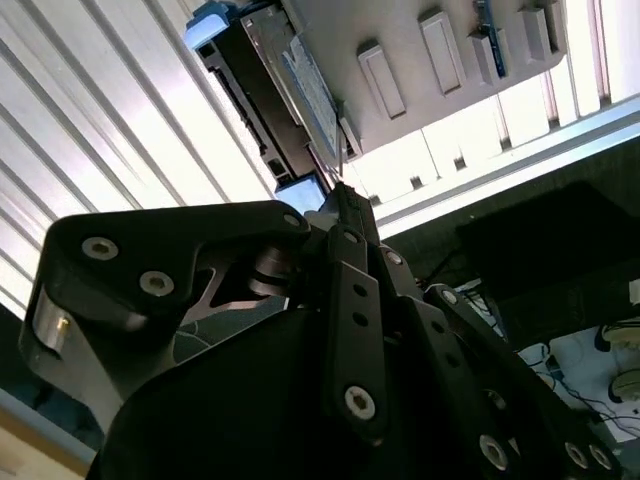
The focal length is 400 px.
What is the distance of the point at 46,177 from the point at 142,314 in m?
0.356

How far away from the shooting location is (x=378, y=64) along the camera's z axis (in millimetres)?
282

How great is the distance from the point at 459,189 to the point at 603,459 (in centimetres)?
29.5

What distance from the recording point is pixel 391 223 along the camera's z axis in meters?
0.374

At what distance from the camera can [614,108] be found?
0.312 meters

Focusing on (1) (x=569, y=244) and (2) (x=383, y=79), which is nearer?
(2) (x=383, y=79)

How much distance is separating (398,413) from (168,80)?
307 mm

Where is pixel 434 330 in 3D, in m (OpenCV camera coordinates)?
(0.028, 0.022, 0.094)

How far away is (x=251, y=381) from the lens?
0.229 ft

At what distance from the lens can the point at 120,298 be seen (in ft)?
0.231

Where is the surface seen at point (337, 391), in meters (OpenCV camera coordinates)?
(0.003, 0.026, 0.066)

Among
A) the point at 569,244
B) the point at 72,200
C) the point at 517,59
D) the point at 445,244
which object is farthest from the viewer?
the point at 445,244

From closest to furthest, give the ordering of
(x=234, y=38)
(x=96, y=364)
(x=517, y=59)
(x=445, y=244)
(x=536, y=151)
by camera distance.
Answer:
(x=96, y=364), (x=234, y=38), (x=517, y=59), (x=536, y=151), (x=445, y=244)

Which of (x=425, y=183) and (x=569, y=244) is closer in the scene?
(x=425, y=183)

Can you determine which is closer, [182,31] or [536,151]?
[182,31]

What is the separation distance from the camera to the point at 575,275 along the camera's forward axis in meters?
0.987

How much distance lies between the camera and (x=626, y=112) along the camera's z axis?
31.4 cm

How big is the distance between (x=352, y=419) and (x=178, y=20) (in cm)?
30.7

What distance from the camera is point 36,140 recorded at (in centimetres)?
33.1

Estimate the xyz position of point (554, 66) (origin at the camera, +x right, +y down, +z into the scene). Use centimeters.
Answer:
(17.4, -12.6, 29.0)

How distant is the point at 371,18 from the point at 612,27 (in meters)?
0.174

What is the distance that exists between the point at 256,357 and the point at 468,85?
0.287 metres

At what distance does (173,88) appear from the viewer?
1.014 feet
